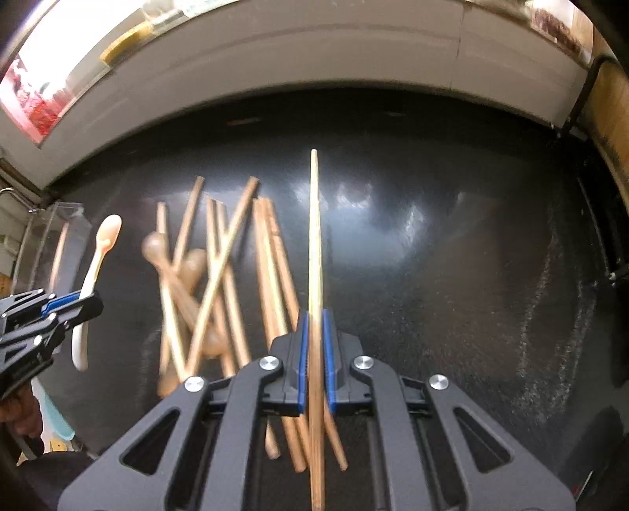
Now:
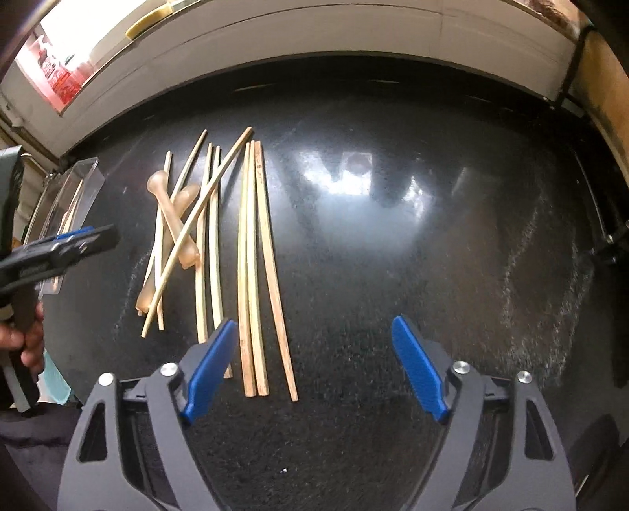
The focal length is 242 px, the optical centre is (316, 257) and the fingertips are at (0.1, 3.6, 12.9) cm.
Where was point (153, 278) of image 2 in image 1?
[174, 367]
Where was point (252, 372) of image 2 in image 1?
[301, 452]
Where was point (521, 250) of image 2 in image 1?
[536, 303]
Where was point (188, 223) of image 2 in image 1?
[205, 309]
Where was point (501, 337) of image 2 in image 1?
[517, 386]
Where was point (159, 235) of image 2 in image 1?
[170, 313]
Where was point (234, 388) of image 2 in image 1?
[283, 464]
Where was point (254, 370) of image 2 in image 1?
[303, 451]
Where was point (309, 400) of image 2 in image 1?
[356, 467]
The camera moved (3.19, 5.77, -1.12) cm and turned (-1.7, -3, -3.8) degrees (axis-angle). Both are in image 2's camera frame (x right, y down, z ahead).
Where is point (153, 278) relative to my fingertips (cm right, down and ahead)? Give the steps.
Same point in image 1: (174, 367)
Lens distortion: too large to triangulate
Estimated depth ≈ 18.8 cm
Right of the camera ≈ -15.2 cm
Down from the camera ≈ 2.0 cm
Offset = (right, down, depth) - fingertips = (-15.2, 2.0, 18.8) - (0.1, 3.6, 12.9) = (-15.3, -1.6, 5.9) cm
Between the fingers? no
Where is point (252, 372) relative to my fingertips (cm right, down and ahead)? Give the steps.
Same point in image 1: (301, 452)
Lens distortion: too large to triangulate
Estimated depth ≈ 15.5 cm
Right of the camera ≈ -4.6 cm
Down from the camera ≈ 8.2 cm
Offset = (right, down, depth) - fingertips = (-4.6, 8.2, 15.5) - (0.1, 3.6, 12.9) = (-4.7, 4.6, 2.6) cm
Between the fingers? no
